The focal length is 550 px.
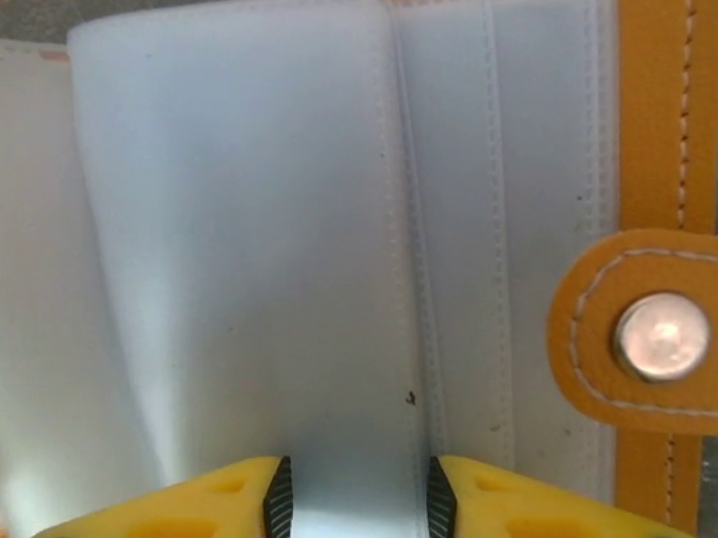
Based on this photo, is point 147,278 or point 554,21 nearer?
point 554,21

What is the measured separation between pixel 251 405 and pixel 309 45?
6.2 centimetres

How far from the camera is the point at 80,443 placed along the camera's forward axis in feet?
0.385

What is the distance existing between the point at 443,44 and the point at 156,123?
49 millimetres

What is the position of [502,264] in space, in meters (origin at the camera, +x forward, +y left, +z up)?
(0.084, -0.022, 0.001)

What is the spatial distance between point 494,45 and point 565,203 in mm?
25

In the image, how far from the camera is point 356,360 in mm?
92

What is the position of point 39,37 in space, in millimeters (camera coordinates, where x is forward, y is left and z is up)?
(104, 61, 44)

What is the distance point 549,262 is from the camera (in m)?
0.082

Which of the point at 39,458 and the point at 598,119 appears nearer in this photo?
the point at 598,119

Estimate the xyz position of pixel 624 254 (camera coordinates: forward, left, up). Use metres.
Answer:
(0.075, -0.036, 0.002)

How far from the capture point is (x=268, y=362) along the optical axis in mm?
96

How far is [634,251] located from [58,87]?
104 mm

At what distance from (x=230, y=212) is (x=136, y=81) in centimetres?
2.7

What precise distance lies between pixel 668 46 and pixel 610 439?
5.8 cm

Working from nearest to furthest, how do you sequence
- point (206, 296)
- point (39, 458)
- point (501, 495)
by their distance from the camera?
point (501, 495), point (206, 296), point (39, 458)

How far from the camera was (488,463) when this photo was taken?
0.299 ft

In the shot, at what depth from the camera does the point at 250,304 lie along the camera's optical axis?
0.094 meters

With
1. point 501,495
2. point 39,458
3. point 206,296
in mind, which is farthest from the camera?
point 39,458

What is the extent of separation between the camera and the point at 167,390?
10.4cm

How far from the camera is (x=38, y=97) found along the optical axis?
10.5 centimetres

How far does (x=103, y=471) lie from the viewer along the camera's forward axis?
0.384 ft
